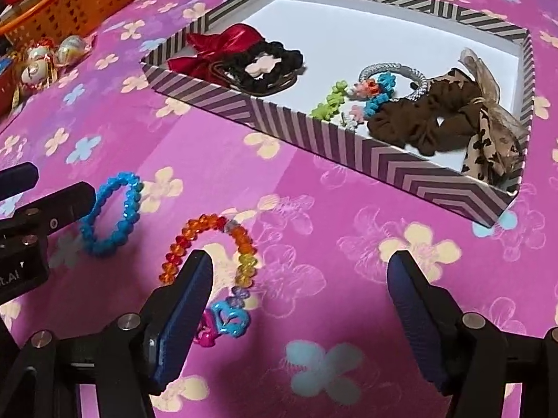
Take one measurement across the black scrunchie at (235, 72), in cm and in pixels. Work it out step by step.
True size ≈ 6.3 cm
Edges: (232, 84), (296, 50)
Size in pixels = √((296 - 232)² + (84 - 50)²) = 72 px
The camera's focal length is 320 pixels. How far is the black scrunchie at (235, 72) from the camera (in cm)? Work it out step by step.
Distance = focal length · true size / size in pixels = 320 · 6.3 / 72 = 28.0 cm
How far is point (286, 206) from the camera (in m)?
0.201
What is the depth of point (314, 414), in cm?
12.5
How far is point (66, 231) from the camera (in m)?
0.210
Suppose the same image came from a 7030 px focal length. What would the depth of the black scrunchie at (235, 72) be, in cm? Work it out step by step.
Distance = focal length · true size / size in pixels = 7030 · 6.3 / 72 = 615.1 cm
